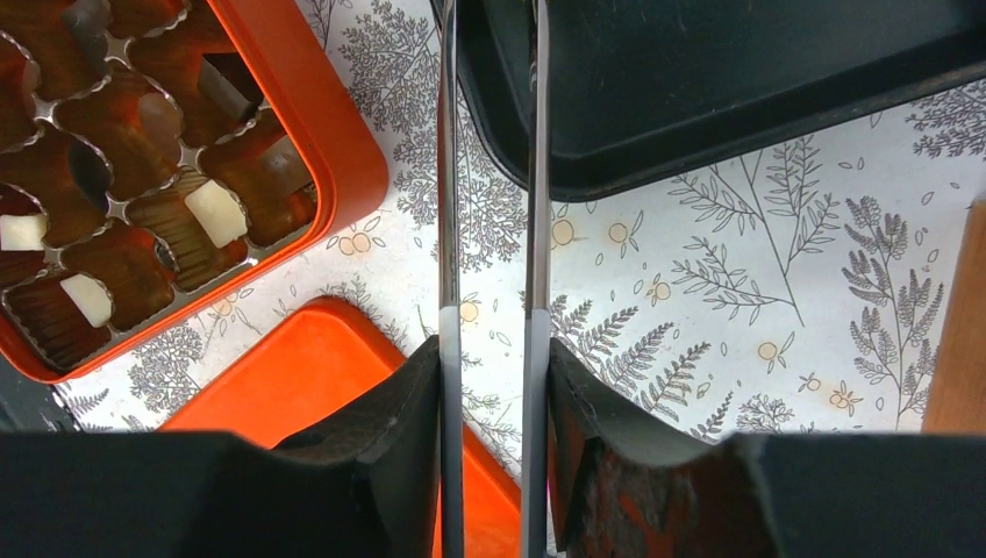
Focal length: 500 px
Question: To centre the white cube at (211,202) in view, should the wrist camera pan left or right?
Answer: Left

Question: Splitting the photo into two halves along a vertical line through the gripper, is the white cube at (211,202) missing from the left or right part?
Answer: Right

